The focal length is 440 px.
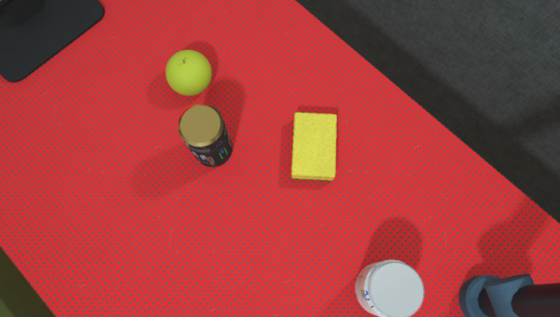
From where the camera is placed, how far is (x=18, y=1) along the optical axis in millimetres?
770

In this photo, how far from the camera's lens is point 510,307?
55.3 cm

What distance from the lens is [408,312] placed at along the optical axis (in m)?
0.566

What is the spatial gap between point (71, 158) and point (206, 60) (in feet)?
0.929

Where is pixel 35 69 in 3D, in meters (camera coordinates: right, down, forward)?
(-0.441, -0.160, 0.791)

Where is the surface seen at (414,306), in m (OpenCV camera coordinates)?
(0.173, 0.191, 0.568)

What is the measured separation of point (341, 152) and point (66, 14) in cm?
57.0

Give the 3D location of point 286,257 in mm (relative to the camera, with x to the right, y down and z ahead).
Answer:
(10, 157, 695)

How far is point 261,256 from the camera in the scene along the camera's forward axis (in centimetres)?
69.7

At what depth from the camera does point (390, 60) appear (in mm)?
1269

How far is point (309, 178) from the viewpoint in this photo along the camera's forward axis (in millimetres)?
720

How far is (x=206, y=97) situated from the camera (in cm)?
77.4

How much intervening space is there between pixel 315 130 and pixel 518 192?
0.348 m

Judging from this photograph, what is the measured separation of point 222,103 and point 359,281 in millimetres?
376

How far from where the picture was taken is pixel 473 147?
1.274 meters

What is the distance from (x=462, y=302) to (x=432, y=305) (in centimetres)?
4.4

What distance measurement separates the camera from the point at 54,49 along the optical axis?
2.604 ft
